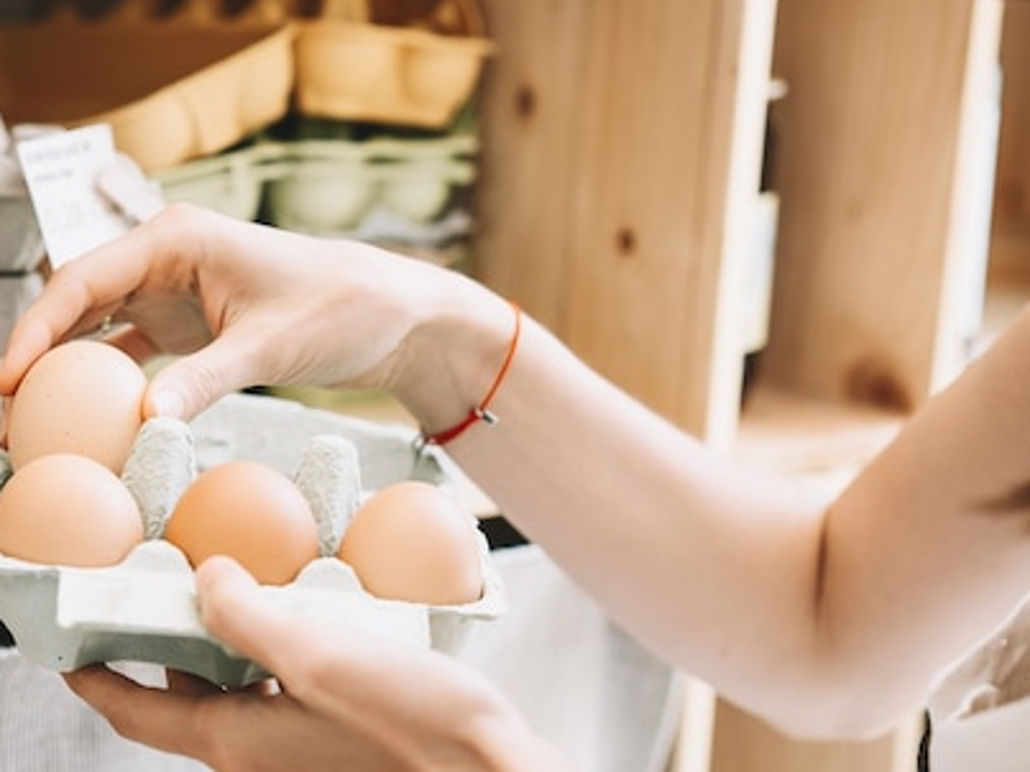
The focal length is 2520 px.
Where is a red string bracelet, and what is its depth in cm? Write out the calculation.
Pixel: (486, 397)
Opposite edges: (440, 446), (520, 308)
Apparent size = sqrt((520 - 440)^2 + (446 - 308)^2) = 160 px
Physical size ≈ 5.7 cm
Depth = focal length * physical size / apparent size = 2520 * 5.7 / 160 = 89.8 cm
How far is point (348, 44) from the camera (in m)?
1.021
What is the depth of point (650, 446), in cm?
93.5
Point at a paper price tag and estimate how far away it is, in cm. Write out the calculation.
Pixel: (70, 190)
Opposite edges: (62, 131), (80, 254)
Apparent size = sqrt((80 - 62)^2 + (254 - 131)^2) = 124 px
Physical size ≈ 4.2 cm
Depth = focal length * physical size / apparent size = 2520 * 4.2 / 124 = 85.4 cm
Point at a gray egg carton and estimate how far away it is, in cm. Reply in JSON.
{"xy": [164, 573], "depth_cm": 70.2}
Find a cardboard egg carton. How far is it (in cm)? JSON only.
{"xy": [226, 57], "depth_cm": 106.9}
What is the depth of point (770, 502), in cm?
94.5
